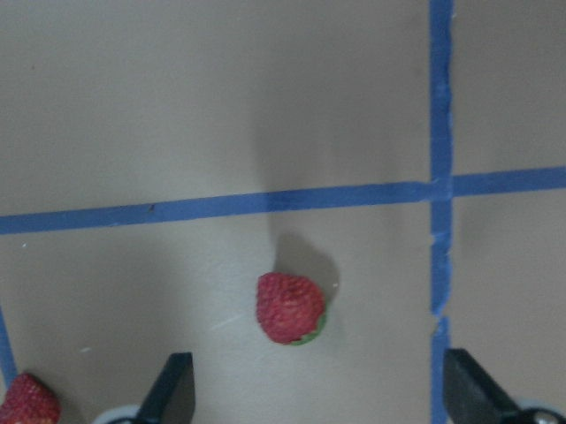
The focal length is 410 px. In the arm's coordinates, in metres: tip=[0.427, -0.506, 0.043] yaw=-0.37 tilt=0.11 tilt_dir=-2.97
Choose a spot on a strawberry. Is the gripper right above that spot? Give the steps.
Strawberry: at (289, 311)
Going straight down, the gripper lands at: (316, 338)
Error right in the image ≈ -0.012 m
Error up in the image ≈ 0.014 m
Image right, in the arm's axes = (cos(yaw), sin(yaw)) = (cos(-0.37), sin(-0.37)) = (0.932, -0.362)
Image up, in the arm's axes = (-sin(yaw), cos(yaw)) = (0.362, 0.932)
Move = error right × image right + error up × image up = -0.012 × (0.932, -0.362) + 0.014 × (0.362, 0.932) = (-0.006, 0.017) m
New position = tip + move = (0.427, -0.506) + (-0.006, 0.017) = (0.421, -0.489) m
Distance to move = √((-0.006)² + 0.017²) = 0.018 m
Lined up (within 0.02 m)? 0.018 < 0.02, so yes
